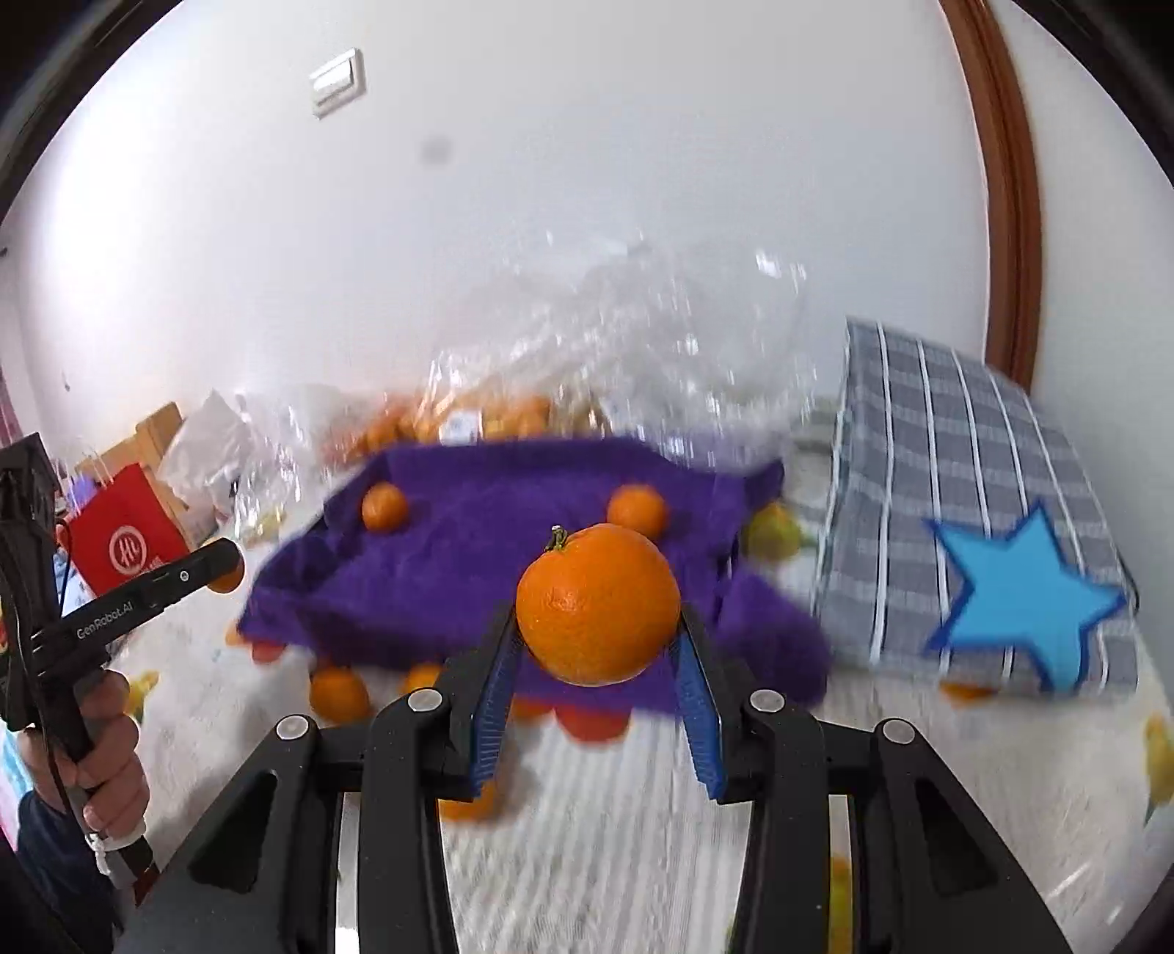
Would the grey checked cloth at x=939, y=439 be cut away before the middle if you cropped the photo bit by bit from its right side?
yes

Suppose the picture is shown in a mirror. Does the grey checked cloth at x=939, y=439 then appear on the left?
yes

